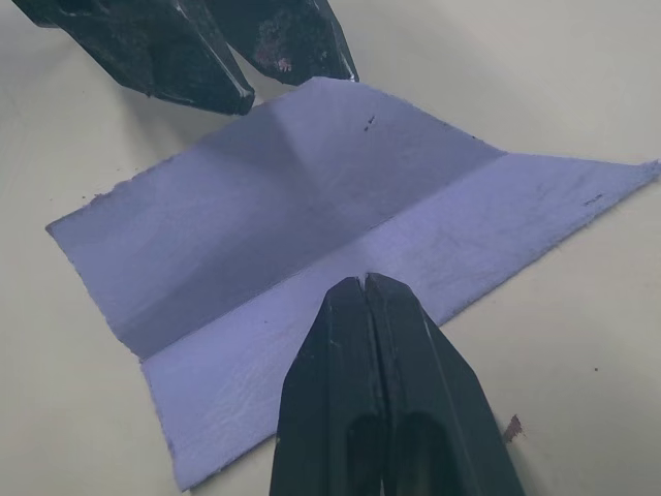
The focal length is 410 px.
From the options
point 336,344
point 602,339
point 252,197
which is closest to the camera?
point 336,344

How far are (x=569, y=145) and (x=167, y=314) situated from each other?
0.391 ft

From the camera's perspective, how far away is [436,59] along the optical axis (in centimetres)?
13.9

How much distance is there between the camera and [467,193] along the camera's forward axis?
0.112 meters

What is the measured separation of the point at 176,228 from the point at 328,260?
4.4 cm

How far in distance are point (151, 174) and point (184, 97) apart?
1.34 inches

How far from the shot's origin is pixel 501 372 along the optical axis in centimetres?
8.9

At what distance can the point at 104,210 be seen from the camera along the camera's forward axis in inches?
4.61

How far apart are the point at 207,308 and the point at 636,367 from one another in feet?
0.332

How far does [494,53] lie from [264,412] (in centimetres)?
13.6

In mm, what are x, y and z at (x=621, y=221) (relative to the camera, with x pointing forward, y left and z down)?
(99, -72, -6)

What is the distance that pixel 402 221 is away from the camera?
11.4 cm

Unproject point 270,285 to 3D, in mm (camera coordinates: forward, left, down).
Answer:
(108, 16, 11)

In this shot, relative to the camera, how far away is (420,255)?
0.106 meters

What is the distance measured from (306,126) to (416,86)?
3.9 centimetres

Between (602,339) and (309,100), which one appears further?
(309,100)

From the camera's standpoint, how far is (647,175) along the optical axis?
4.08 inches

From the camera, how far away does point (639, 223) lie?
0.321ft

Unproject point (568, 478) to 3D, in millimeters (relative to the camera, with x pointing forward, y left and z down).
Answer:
(78, -47, 46)

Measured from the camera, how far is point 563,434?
0.082 metres

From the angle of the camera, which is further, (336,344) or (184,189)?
(184,189)

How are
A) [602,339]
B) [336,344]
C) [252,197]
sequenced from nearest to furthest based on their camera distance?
[336,344], [602,339], [252,197]
